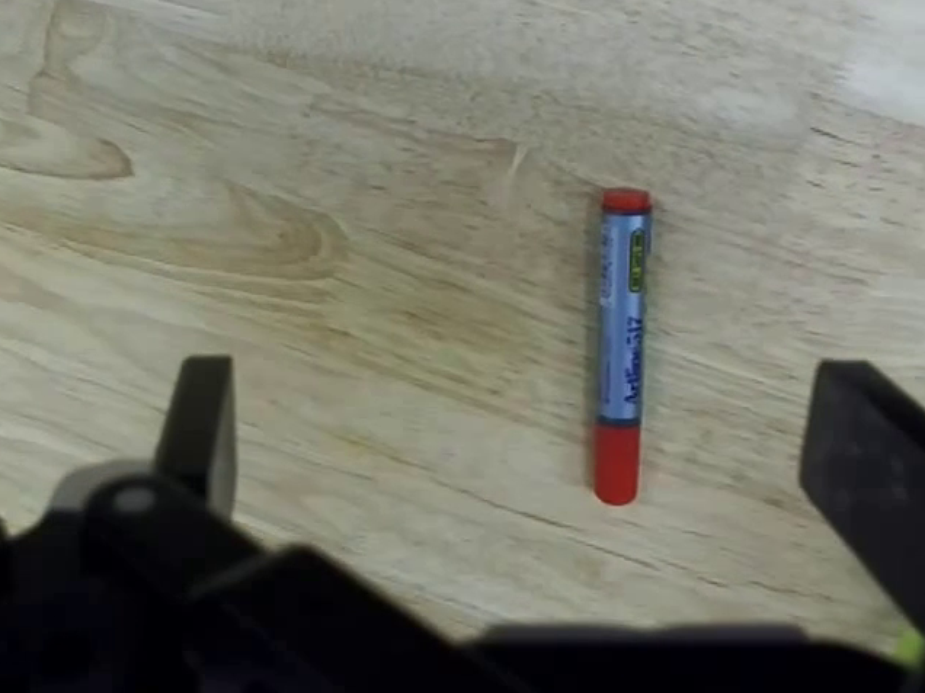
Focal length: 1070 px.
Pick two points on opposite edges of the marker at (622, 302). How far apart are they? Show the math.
Physical size: about 13.0 cm
Opposite edges: (614, 503), (628, 189)
Size in pixels = sqrt((628 - 614)^2 + (503 - 189)^2) = 314 px
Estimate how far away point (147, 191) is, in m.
0.444
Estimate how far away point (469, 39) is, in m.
0.408
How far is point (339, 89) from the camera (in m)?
0.421
